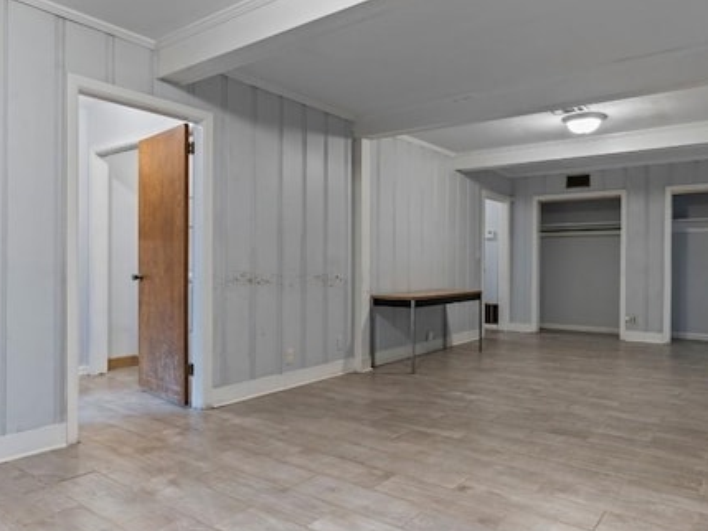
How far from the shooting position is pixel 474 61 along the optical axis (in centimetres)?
364

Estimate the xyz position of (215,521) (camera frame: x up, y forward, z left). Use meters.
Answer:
(-1.03, 2.25, 0.55)

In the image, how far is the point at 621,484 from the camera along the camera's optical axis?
252 cm

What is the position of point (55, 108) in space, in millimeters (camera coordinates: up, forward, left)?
(889, 3106, 1669)

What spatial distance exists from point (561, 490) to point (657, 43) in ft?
8.90

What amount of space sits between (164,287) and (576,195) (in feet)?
19.2

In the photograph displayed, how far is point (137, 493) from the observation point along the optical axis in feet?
8.33

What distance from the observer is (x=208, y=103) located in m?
3.89

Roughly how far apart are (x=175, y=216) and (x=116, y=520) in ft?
7.54

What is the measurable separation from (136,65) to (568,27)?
8.75 feet

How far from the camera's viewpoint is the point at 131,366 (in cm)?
551

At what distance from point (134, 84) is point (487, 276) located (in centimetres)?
661

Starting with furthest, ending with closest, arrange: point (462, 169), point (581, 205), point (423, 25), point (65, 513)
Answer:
1. point (581, 205)
2. point (462, 169)
3. point (423, 25)
4. point (65, 513)

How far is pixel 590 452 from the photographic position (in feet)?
9.64

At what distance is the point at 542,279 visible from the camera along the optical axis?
336 inches

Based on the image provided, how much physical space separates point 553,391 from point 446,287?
2.55m

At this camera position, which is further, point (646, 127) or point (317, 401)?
point (646, 127)

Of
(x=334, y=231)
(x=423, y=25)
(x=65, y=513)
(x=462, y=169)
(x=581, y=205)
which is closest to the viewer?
(x=65, y=513)

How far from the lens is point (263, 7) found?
9.41 ft

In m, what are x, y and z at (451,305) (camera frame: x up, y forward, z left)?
(-0.50, 6.75, -1.23)

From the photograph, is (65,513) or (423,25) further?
(423,25)

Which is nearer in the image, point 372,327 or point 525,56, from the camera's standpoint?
point 525,56

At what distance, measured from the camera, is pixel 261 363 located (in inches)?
170
